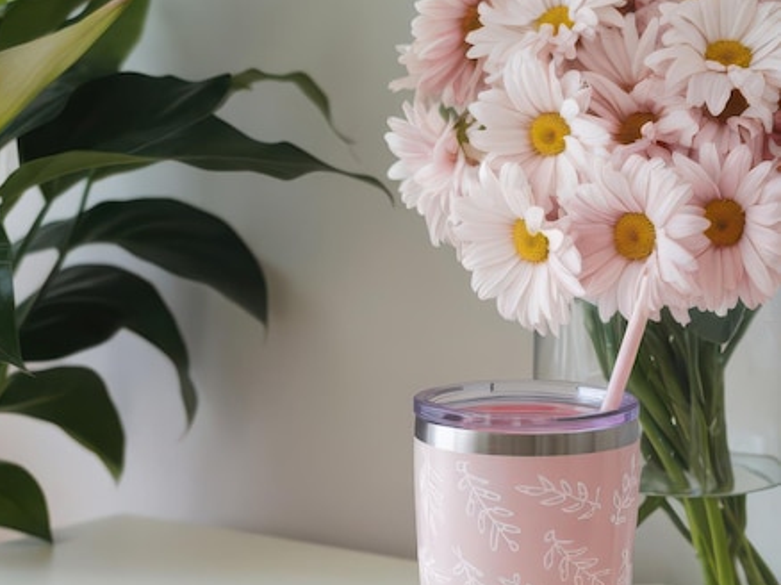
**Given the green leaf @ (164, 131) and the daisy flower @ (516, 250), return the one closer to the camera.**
The daisy flower.

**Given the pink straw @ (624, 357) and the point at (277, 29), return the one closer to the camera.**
The pink straw @ (624, 357).

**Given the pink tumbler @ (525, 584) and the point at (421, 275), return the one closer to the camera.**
The pink tumbler @ (525, 584).

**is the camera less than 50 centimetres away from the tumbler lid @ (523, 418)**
No.

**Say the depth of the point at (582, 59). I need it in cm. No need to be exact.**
Approx. 105 centimetres.

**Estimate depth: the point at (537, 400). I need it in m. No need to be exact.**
Approx. 0.99 metres.

